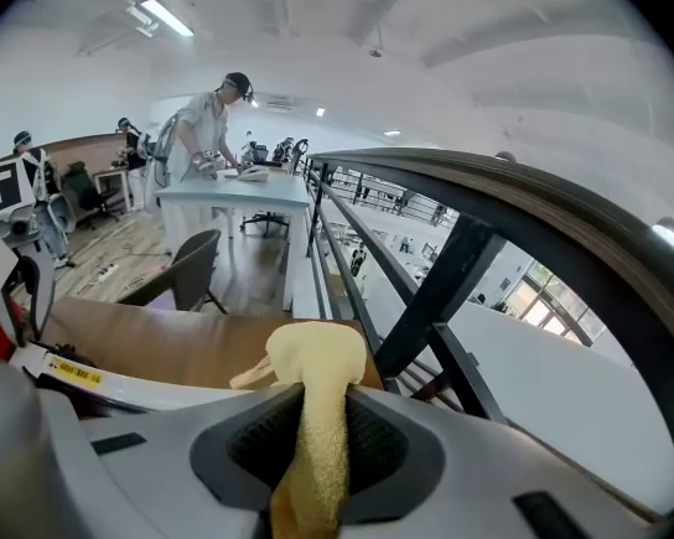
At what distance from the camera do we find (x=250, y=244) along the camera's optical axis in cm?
190.7

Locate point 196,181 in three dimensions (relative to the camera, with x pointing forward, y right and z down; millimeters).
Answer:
(903, -828, -554)

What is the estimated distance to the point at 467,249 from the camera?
22.3 centimetres

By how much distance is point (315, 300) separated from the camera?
3.788 ft

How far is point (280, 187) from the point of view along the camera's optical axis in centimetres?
108.8

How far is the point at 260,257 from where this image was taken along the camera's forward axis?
1749 mm

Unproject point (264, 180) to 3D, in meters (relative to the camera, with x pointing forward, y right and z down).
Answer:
(1.155, -0.478, -0.613)

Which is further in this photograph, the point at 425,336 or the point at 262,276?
the point at 262,276

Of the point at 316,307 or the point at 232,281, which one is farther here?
the point at 232,281

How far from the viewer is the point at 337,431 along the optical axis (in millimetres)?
81

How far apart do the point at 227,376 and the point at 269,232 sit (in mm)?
2281

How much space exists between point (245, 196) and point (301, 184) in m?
0.675

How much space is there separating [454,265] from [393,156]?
0.279 metres

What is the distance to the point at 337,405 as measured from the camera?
87 mm

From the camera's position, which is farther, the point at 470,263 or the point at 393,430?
the point at 470,263

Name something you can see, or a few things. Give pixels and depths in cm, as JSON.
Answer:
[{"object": "cloth", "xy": [320, 354], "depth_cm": 10.4}]

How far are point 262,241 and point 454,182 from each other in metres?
2.071

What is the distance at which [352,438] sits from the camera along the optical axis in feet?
0.262
